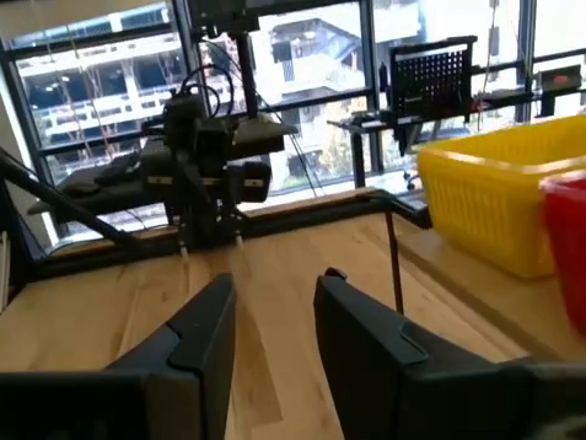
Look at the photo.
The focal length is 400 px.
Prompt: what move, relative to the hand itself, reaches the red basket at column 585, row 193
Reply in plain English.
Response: Roughly 137 millimetres right, 7 millimetres up and 67 millimetres forward.

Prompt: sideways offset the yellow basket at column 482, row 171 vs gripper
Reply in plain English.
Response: That's 138 millimetres right.

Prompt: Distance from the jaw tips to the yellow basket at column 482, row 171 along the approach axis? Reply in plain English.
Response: Roughly 142 millimetres ahead of the tips.

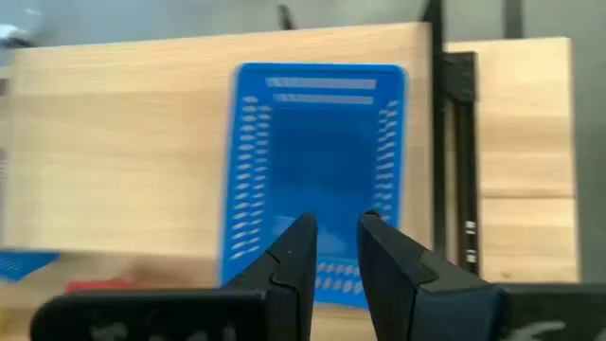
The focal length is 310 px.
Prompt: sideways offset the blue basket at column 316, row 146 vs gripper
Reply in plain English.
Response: That's 4 millimetres left.

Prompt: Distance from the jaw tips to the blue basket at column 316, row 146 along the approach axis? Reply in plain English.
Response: Roughly 153 millimetres ahead of the tips.

